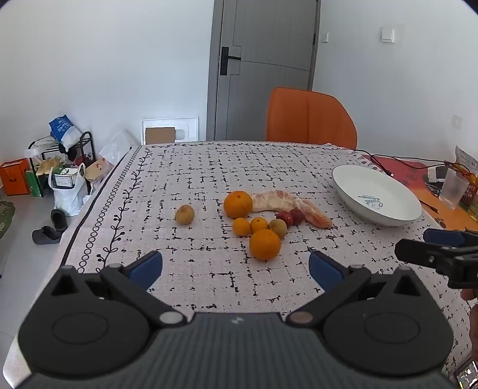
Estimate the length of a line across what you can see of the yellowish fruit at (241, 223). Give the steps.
Actual size: about 2.4 cm
Endpoints: (241, 217), (241, 236)
Apparent size = 236 - 217 = 19 px
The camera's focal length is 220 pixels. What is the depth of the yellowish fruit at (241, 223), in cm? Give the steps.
Distance = focal length * actual size / apparent size = 220 * 2.4 / 19 = 27.8 cm
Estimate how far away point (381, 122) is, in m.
1.010
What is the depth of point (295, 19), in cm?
134.0
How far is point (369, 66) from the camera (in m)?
0.992
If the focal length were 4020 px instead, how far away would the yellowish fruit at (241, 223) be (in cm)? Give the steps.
Distance = focal length * actual size / apparent size = 4020 * 2.4 / 19 = 507.8 cm
